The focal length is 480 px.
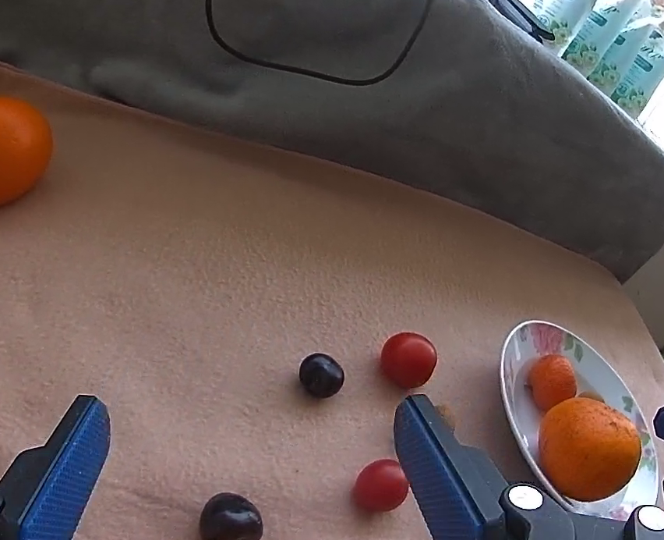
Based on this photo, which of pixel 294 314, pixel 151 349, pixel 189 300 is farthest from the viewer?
pixel 294 314

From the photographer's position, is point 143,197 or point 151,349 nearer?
point 151,349

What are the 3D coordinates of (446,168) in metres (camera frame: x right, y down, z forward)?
(0.105, -0.090, 0.419)

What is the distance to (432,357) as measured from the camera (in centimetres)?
27.7

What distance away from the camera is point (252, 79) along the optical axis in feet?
1.106

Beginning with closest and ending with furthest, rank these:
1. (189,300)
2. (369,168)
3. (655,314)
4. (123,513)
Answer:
(123,513)
(189,300)
(369,168)
(655,314)

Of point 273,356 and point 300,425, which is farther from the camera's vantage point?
point 273,356

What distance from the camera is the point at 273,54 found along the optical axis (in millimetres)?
325

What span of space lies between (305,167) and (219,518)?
29.1 centimetres

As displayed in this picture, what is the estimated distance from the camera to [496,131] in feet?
1.308

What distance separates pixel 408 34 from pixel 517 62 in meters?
0.102

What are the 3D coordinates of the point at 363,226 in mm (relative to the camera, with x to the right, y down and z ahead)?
(25, -34, 380)

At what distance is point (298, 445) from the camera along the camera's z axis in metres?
0.221

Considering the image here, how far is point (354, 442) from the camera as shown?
0.238 m

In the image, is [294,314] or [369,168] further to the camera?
[369,168]

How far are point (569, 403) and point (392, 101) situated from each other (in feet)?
0.827

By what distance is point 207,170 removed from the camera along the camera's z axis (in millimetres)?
338

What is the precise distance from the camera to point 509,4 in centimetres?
41.3

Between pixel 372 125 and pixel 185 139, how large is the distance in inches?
5.78

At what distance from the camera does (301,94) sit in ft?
1.136

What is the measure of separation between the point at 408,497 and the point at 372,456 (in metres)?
0.030

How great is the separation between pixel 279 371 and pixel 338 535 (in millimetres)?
92

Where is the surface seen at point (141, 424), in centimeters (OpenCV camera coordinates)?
(-8.1, 6.8, 18.9)
